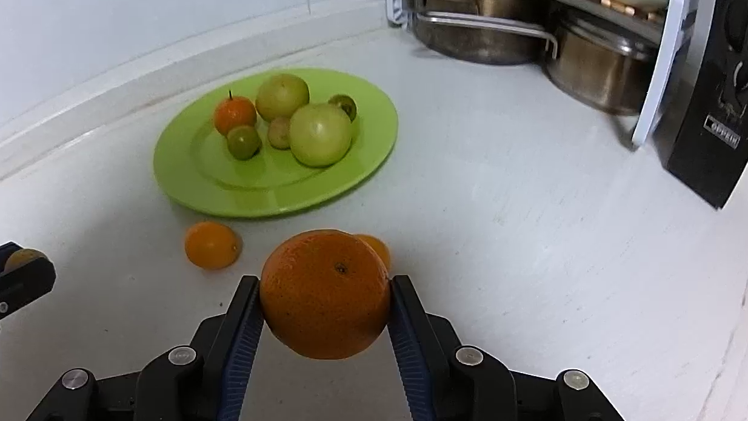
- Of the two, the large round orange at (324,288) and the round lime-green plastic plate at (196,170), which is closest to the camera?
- The large round orange.
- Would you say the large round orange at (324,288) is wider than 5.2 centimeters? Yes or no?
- No.
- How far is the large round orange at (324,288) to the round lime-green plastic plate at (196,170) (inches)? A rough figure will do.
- Around 9 inches.
